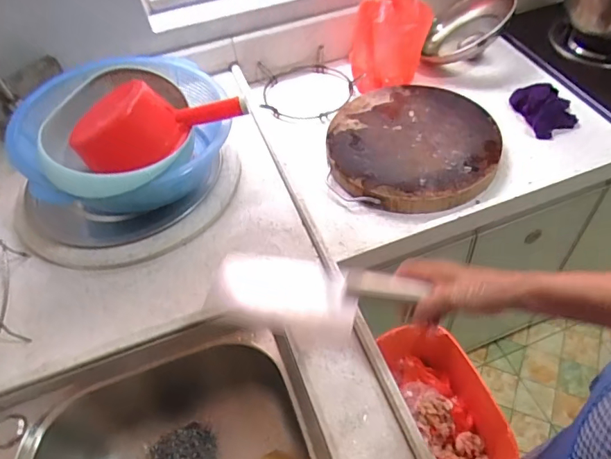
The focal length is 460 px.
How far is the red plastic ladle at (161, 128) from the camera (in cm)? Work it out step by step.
Opposite edges: (97, 173), (235, 97)
Physical size ≈ 23.7 cm
Size in the image = √((235 − 97)² + (173 − 97)²) = 158 px
Depth = focal length × physical size / size in the image = 460 × 23.7 / 158 = 69.0 cm
